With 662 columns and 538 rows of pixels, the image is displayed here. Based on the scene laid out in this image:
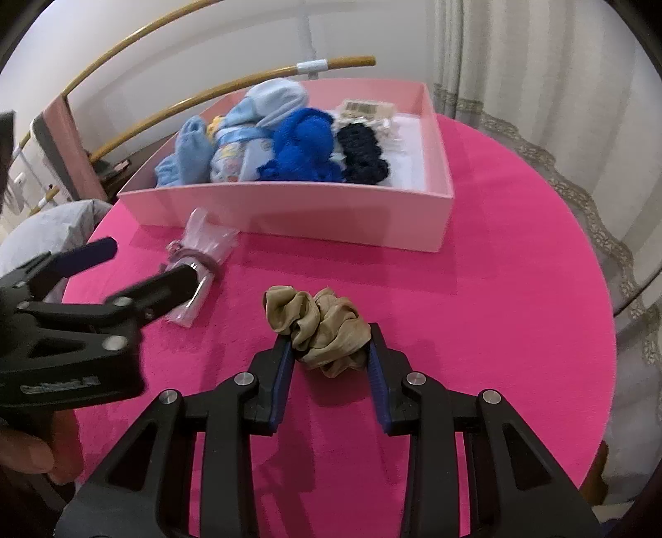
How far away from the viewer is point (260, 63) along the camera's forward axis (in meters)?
1.03

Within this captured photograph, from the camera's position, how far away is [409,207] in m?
0.13

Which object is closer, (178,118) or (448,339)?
(448,339)

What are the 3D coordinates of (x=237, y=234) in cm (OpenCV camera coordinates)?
(-6.5, -2.6, 17.9)

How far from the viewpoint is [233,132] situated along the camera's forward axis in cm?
18.2

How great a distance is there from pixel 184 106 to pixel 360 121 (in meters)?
1.12

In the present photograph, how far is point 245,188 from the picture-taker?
149mm

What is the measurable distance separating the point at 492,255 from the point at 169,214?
0.852 ft

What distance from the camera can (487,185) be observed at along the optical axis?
7.57 inches

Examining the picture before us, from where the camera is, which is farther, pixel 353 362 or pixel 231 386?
pixel 353 362

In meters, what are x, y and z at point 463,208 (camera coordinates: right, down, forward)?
(0.109, -0.048, 0.178)

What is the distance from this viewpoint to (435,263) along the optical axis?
0.502 ft

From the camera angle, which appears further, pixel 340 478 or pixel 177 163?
pixel 177 163

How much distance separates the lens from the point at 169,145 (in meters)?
0.23

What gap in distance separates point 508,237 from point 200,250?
8.62 inches

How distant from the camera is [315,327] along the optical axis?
0.332 ft

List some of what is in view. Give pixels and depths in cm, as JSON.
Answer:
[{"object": "tan scrunchie", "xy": [318, 327], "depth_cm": 10.3}]

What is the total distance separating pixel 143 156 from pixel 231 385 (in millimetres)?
1633
